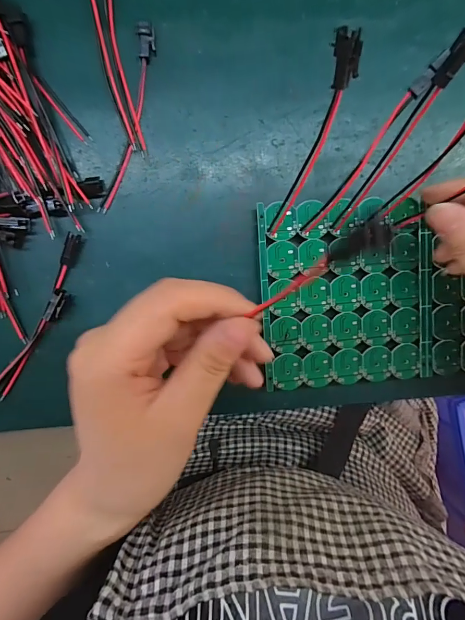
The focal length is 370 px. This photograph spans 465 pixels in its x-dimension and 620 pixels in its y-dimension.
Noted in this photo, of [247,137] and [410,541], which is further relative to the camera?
[247,137]

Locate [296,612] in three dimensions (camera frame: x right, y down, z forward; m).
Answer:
(0.027, 0.130, 0.159)

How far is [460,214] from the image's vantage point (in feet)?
0.59

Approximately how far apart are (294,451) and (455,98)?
0.27m

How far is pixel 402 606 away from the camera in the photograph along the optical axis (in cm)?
15.7

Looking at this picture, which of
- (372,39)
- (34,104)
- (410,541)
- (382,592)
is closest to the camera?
(382,592)

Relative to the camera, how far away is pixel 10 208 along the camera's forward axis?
7.78 inches

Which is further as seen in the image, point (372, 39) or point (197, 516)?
point (372, 39)

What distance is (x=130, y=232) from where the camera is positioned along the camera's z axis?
21.4cm

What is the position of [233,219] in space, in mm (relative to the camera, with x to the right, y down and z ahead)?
(1, -53, 217)

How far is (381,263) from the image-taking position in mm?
219

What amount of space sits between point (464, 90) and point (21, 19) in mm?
251

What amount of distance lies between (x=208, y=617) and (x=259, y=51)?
27.4cm

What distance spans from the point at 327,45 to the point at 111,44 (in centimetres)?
12.0

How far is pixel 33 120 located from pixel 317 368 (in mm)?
208

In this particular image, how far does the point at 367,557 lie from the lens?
6.50 inches

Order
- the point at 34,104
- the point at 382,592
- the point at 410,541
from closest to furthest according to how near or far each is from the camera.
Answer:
1. the point at 382,592
2. the point at 410,541
3. the point at 34,104

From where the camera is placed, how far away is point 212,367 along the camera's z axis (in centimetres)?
15.0

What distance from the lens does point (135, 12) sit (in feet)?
0.66

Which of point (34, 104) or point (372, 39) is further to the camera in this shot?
point (372, 39)

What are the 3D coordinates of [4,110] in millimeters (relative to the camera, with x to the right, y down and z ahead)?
(-115, -101, 188)

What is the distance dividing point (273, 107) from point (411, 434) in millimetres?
332

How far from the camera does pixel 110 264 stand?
214 mm
